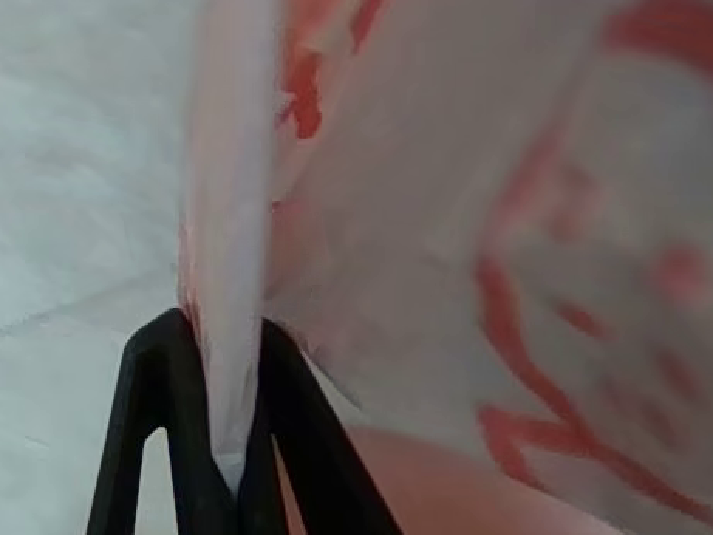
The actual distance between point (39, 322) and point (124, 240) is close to 49 millimeters.
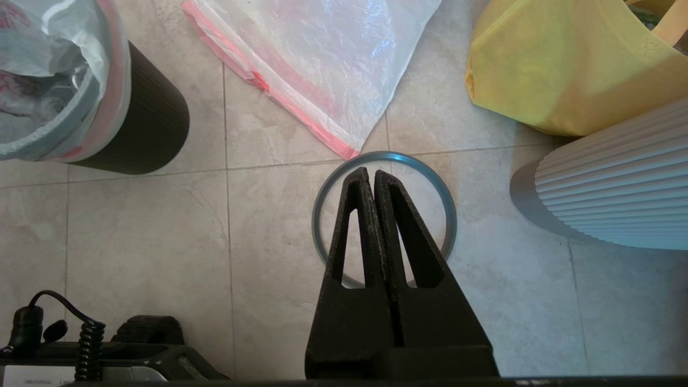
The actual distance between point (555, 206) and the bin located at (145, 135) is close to 631 millimeters.
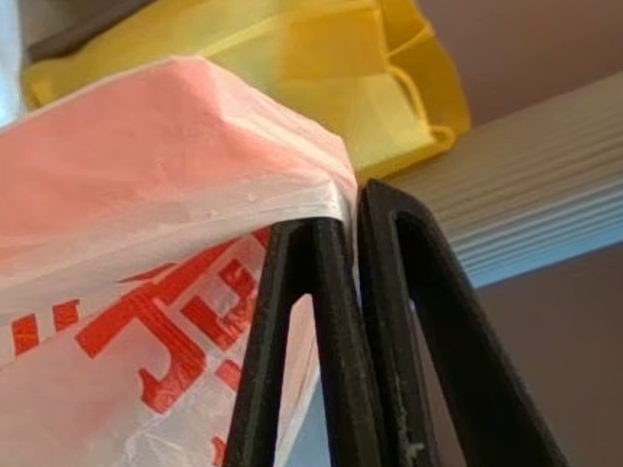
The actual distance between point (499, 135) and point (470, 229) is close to 87 millimeters.
